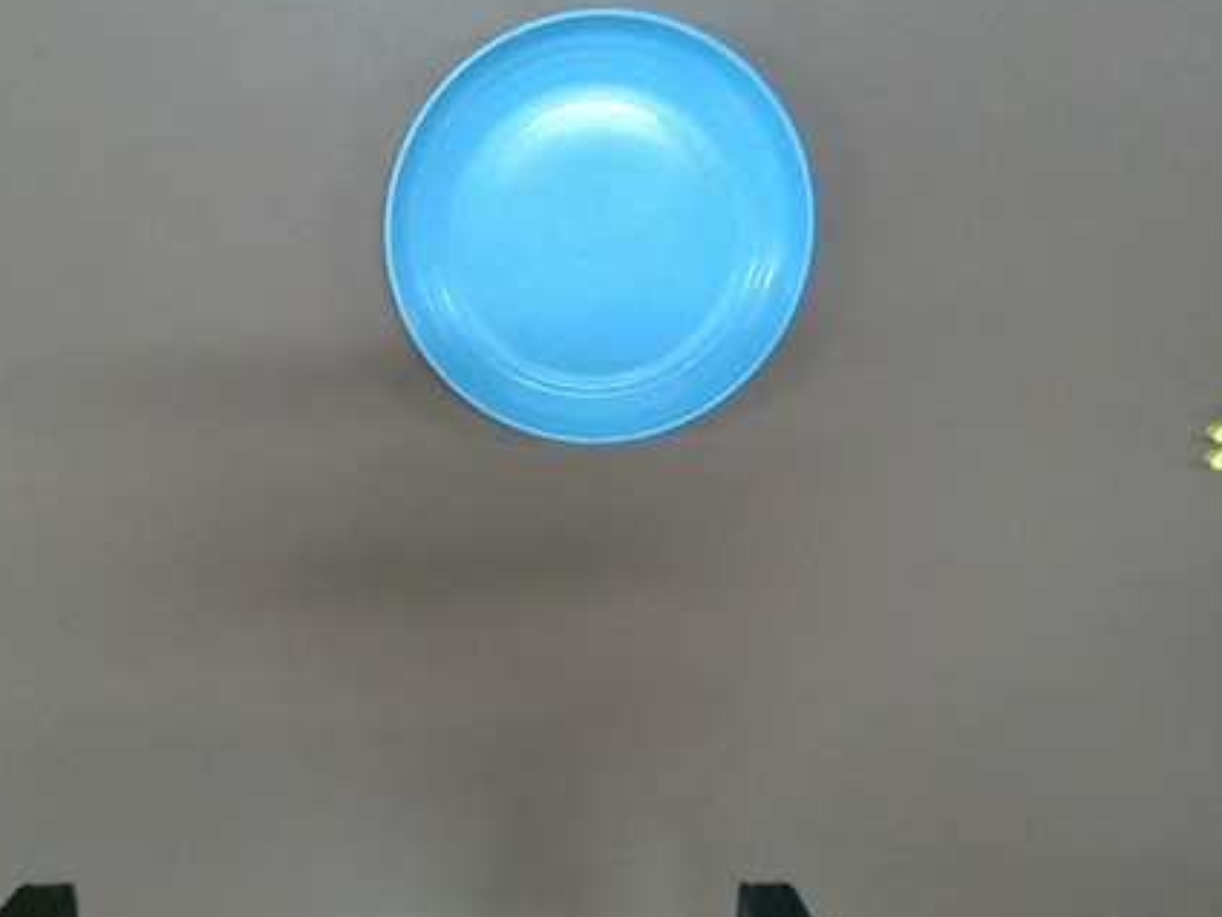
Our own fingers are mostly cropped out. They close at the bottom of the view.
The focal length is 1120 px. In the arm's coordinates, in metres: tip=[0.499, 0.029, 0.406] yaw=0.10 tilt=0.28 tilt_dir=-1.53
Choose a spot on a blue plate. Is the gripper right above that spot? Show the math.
Blue plate: at (598, 226)
Where the gripper would land: (471, 311)
Error right in the picture ≈ 0.060 m
Error up in the picture ≈ 0.039 m
Picture right, in the arm's axes = (cos(yaw), sin(yaw)) = (cos(0.10), sin(0.10)) = (0.995, 0.100)
Picture up, in the arm's axes = (-sin(yaw), cos(yaw)) = (-0.100, 0.995)
Move = error right · picture right + error up · picture up = 0.060 · (0.995, 0.100) + 0.039 · (-0.100, 0.995) = (0.056, 0.045) m
New position = tip + move = (0.499, 0.029) + (0.056, 0.045) = (0.555, 0.074) m
Distance to move = √(0.056² + 0.045²) = 0.072 m
Lined up (within 0.02 m)? 0.072 ≥ 0.02, so no
